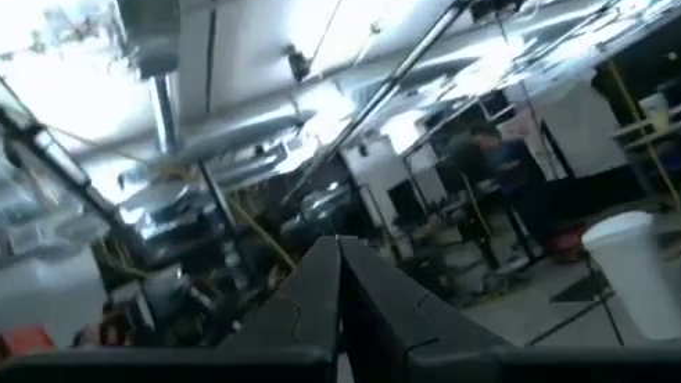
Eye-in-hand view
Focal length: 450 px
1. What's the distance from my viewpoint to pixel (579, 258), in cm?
About 371.3 cm.
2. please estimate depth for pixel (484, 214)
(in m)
Close to 4.032 m.
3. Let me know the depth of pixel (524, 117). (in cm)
It's about 413.2 cm away.
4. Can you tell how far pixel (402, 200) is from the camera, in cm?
It's 464.1 cm away.
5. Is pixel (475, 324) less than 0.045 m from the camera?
No.
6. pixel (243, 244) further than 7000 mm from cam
No.
